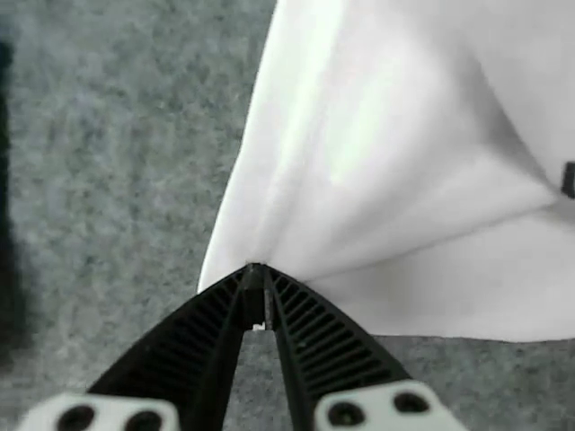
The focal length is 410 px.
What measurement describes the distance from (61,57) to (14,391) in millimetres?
111

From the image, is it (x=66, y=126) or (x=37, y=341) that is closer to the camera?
(x=66, y=126)

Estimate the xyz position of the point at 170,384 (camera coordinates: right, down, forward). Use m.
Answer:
(-0.021, 0.034, 0.081)

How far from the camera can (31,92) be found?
3.98 inches

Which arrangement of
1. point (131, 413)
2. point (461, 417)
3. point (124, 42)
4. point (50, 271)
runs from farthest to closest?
1. point (461, 417)
2. point (50, 271)
3. point (124, 42)
4. point (131, 413)

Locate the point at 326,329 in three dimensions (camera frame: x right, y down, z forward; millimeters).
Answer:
(12, 28, 96)

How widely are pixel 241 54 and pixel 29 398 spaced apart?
0.432 ft

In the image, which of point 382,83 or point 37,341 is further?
point 37,341

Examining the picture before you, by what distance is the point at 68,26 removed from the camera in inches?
3.76

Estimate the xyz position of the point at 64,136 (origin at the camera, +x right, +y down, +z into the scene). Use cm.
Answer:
(-5.5, -1.9, 10.5)

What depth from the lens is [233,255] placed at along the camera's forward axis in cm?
12.4

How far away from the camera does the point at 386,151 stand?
0.120m

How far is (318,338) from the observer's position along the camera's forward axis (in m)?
0.094

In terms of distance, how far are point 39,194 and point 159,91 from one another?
4.4cm

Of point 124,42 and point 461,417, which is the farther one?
point 461,417

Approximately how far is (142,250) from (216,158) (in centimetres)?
3.5

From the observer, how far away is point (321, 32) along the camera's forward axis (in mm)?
100

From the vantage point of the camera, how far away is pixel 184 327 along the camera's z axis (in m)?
0.098

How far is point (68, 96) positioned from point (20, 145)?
0.063ft

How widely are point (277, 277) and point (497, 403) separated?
0.092 metres

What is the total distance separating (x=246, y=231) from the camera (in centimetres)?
12.4

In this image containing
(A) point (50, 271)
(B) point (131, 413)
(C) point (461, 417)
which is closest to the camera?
(B) point (131, 413)

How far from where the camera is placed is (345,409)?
74mm
